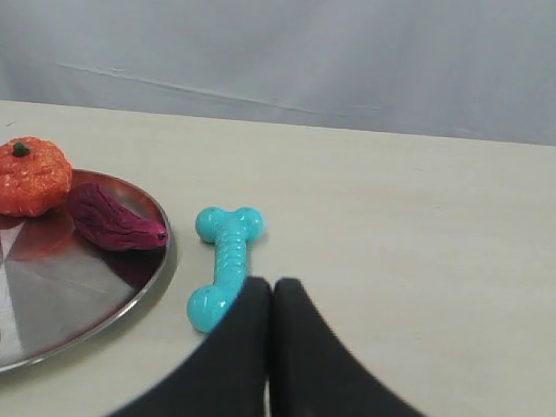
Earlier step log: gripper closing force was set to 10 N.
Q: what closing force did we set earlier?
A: 10 N
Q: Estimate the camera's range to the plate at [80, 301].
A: 384mm or so.
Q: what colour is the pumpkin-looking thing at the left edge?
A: orange-red with a dark green stem
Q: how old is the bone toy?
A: Can't tell its age from a photo.
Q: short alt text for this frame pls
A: Toy bone beside a plate on a table
